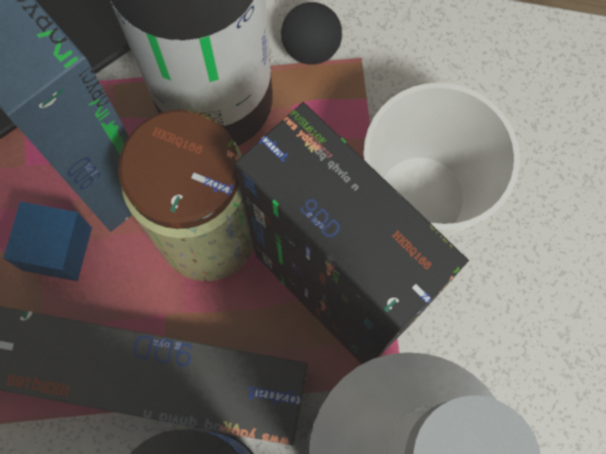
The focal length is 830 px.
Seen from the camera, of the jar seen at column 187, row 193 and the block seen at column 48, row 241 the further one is the block.
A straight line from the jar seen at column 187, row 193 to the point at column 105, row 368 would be 5.2 inches long.
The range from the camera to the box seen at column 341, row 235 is 13.3 inches.
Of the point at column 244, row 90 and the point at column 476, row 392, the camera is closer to the point at column 476, row 392.
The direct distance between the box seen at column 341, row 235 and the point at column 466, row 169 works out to 7.7 inches.
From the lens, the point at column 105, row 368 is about 18.1 inches away.
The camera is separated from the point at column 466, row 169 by 20.0 inches.
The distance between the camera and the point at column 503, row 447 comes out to 7.7 inches.
